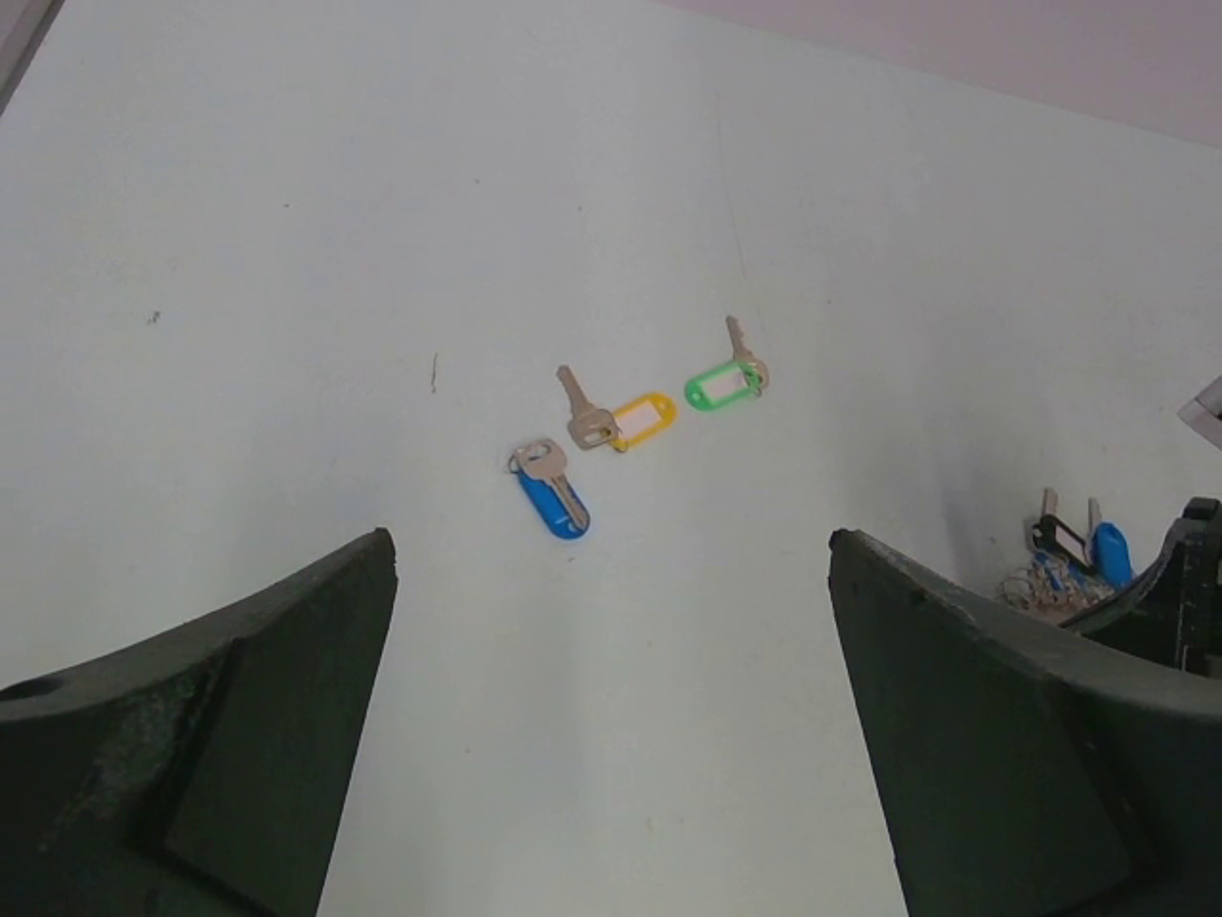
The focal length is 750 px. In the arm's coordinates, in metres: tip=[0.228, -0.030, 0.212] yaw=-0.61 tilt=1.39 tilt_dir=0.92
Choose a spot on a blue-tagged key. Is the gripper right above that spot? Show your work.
Blue-tagged key: pixel (554, 493)
Going straight down, the gripper lands at: (501, 726)
Offset right in the picture ≈ 0.018 m
Offset up in the picture ≈ 0.112 m
Picture right, in the arm's axes = (cos(yaw), sin(yaw)) = (cos(-0.61), sin(-0.61)) = (0.820, -0.573)
Picture up, in the arm's axes = (-sin(yaw), cos(yaw)) = (0.573, 0.820)
Move = offset right · picture right + offset up · picture up = 0.018 · (0.820, -0.573) + 0.112 · (0.573, 0.820) = (0.079, 0.082) m
Goal = tip + move = (0.228, -0.030) + (0.079, 0.082) = (0.307, 0.052) m
Length of the move = √(0.079² + 0.082²) = 0.114 m
Lined up (within 0.02 m)? 0.114 ≥ 0.02, so no
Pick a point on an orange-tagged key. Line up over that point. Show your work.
Orange-tagged key: pixel (621, 419)
Going straight down, the gripper lands at: (501, 726)
Offset right in the picture ≈ 0.053 m
Offset up in the picture ≈ 0.163 m
Picture right, in the arm's axes = (cos(yaw), sin(yaw)) = (cos(-0.61), sin(-0.61)) = (0.820, -0.573)
Picture up, in the arm's axes = (-sin(yaw), cos(yaw)) = (0.573, 0.820)
Move = offset right · picture right + offset up · picture up = 0.053 · (0.820, -0.573) + 0.163 · (0.573, 0.820) = (0.137, 0.103) m
Goal = tip + move = (0.228, -0.030) + (0.137, 0.103) = (0.365, 0.073) m
Length of the move = √(0.137² + 0.103²) = 0.171 m
Lined up before moving (within 0.02 m)? 0.171 ≥ 0.02, so no
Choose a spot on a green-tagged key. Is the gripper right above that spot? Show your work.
Green-tagged key: pixel (722, 383)
Going straight down, the gripper lands at: (501, 726)
Offset right in the picture ≈ 0.115 m
Offset up in the picture ≈ 0.196 m
Picture right, in the arm's axes = (cos(yaw), sin(yaw)) = (cos(-0.61), sin(-0.61)) = (0.820, -0.573)
Picture up, in the arm's axes = (-sin(yaw), cos(yaw)) = (0.573, 0.820)
Move = offset right · picture right + offset up · picture up = 0.115 · (0.820, -0.573) + 0.196 · (0.573, 0.820) = (0.207, 0.095) m
Goal = tip + move = (0.228, -0.030) + (0.207, 0.095) = (0.435, 0.065) m
Length of the move = √(0.207² + 0.095²) = 0.228 m
Lined up (within 0.02 m)? 0.228 ≥ 0.02, so no
